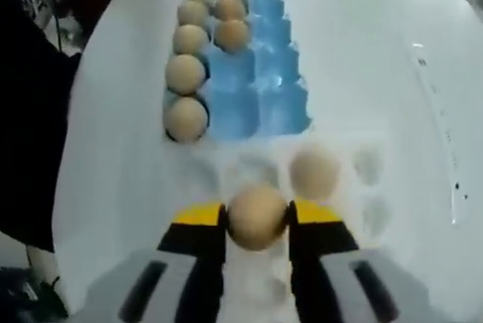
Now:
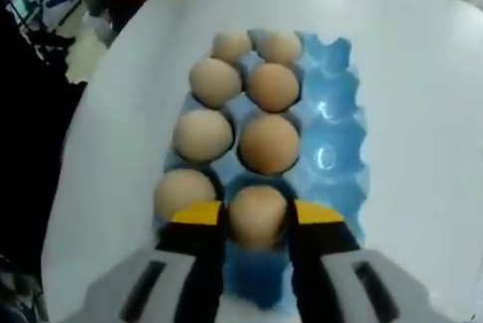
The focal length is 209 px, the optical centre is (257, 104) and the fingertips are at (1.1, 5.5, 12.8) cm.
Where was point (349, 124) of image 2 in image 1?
[287, 51]
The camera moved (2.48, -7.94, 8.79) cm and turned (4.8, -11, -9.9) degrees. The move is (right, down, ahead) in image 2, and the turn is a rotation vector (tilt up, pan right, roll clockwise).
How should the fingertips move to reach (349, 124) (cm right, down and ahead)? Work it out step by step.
Same point in image 1: (287, 51)
Lens distortion: too large to triangulate
Depth ≈ 15.0 cm
Right of the camera ≈ 7.1 cm
Down from the camera ≈ 1.5 cm
From the fingertips = (right, down, depth) - fingertips = (7.1, 1.5, 15.0) - (1.1, 5.5, 12.8) = (6.0, -4.0, 2.2) cm
Is that point where the fingertips would close? no
